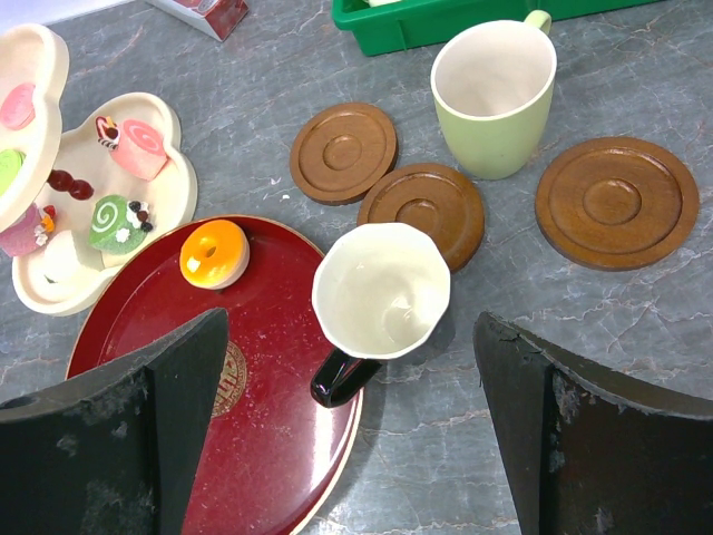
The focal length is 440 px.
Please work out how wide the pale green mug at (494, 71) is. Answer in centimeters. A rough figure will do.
8 cm
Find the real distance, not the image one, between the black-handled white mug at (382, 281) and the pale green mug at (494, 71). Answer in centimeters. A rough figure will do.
19 cm
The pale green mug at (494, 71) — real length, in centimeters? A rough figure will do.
11 cm
